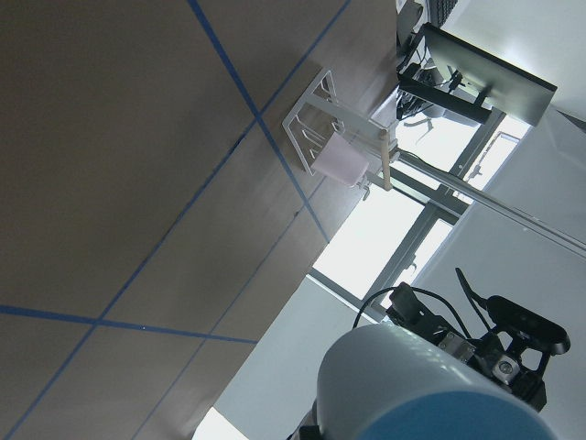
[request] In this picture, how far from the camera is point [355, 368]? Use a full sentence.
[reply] Measured from the camera, point [355, 368] is 16.1 centimeters away.
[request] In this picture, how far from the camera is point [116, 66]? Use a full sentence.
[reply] Measured from the camera, point [116, 66] is 43.0 centimeters away.
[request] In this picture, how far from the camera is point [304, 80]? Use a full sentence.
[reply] Measured from the camera, point [304, 80] is 74.0 centimeters away.
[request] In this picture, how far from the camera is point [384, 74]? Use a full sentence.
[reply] Measured from the camera, point [384, 74] is 102.6 centimeters away.
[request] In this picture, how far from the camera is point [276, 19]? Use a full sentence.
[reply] Measured from the camera, point [276, 19] is 59.3 centimeters away.
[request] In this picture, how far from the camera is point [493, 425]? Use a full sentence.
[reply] Measured from the camera, point [493, 425] is 12.6 centimeters away.
